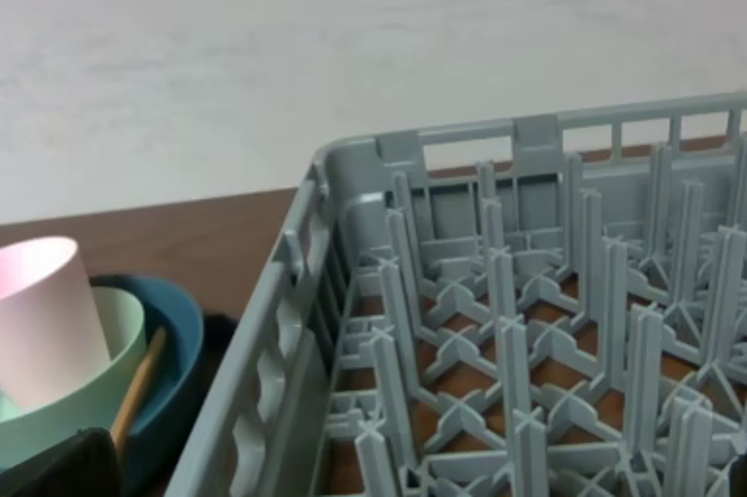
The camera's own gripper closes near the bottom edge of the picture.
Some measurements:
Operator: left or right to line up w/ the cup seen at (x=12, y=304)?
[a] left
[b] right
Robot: a
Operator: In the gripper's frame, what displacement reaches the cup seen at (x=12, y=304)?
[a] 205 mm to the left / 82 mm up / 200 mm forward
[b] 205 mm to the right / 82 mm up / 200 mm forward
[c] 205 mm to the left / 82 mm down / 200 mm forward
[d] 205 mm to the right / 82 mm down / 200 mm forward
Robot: c
